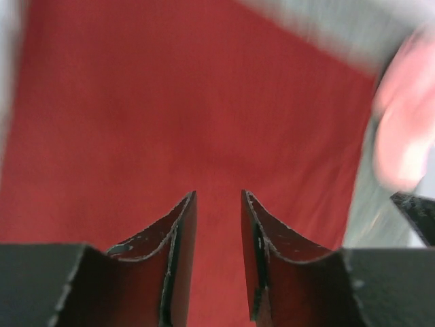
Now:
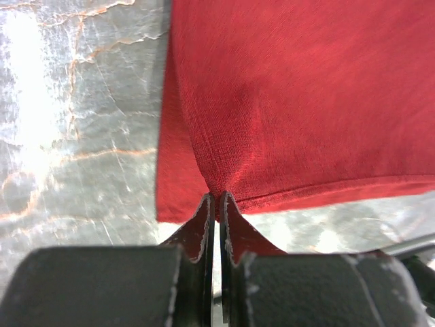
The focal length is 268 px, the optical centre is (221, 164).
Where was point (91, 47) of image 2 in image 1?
out of view
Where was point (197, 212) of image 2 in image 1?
on the gripper
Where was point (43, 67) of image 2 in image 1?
out of view
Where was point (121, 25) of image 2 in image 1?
out of view
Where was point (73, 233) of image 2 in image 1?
out of view
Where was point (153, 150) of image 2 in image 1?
out of view
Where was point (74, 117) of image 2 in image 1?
out of view
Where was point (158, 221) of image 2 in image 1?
out of view
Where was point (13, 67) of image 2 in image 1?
out of view
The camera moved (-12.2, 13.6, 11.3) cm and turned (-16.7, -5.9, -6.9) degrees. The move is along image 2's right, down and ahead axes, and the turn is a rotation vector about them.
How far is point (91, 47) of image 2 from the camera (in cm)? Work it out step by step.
In image 1: out of view, so can't triangulate
Depth ≈ 15.5 cm
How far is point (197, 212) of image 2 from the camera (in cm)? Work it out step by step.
In image 1: it moves with the camera, so can't triangulate
Depth ≈ 11.2 cm
